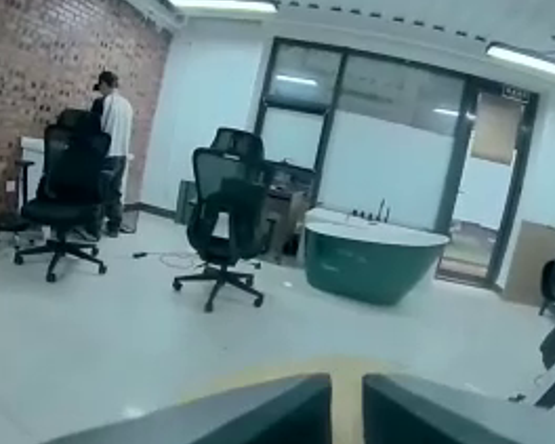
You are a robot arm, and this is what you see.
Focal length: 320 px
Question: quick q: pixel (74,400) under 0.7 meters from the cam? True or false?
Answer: false

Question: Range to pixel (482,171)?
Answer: 5.0 meters

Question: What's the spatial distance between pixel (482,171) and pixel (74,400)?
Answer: 6.3 meters

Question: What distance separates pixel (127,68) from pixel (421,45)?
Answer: 5.3 meters

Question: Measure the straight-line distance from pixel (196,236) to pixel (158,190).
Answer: 3.9 meters

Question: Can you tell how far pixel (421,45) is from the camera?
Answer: 4.7 meters

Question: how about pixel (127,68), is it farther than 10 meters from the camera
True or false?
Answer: false

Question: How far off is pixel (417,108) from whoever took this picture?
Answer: 5.3 meters

